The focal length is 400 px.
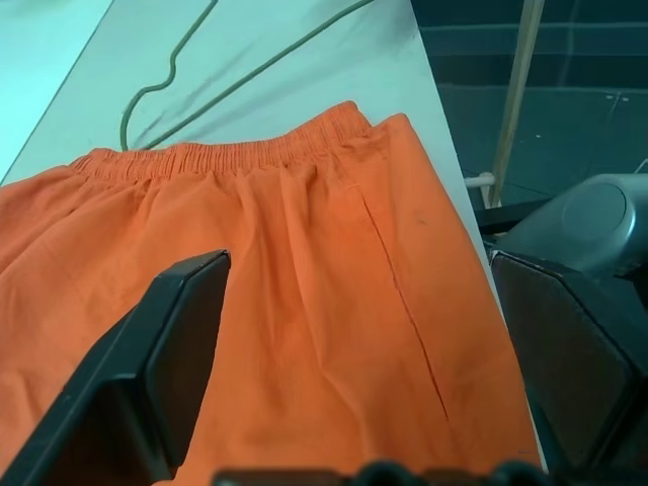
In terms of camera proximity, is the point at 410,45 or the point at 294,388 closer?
the point at 294,388

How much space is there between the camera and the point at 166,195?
0.878 feet

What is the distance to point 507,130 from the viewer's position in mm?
930

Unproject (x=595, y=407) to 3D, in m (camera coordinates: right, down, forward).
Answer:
(0.045, 0.027, 0.066)

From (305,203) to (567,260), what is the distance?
264 millimetres

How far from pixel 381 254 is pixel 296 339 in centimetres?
6.1

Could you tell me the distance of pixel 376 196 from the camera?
0.742ft

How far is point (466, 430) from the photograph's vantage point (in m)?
0.152

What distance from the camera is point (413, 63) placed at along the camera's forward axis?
0.320m

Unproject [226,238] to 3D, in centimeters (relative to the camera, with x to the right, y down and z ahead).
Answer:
(-5.8, -0.3, 23.6)

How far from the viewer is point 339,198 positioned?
236 millimetres

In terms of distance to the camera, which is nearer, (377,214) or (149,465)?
(149,465)

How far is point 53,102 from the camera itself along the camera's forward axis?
0.408 meters

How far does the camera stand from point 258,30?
15.53 inches

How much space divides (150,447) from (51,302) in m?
0.225

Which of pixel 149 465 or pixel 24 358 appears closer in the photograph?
pixel 149 465

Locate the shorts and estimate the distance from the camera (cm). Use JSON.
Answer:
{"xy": [304, 253], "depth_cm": 21.7}

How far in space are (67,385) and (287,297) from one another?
149mm
